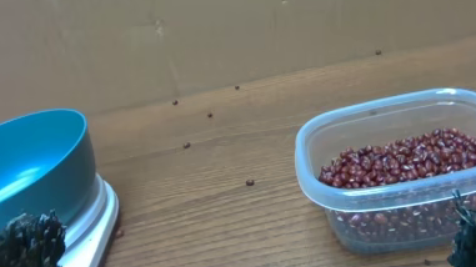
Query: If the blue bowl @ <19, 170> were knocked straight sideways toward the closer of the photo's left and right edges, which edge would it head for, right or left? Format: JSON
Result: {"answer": "left"}
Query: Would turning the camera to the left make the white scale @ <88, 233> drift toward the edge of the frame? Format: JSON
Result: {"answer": "no"}
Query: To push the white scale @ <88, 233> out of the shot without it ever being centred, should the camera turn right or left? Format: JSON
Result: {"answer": "right"}
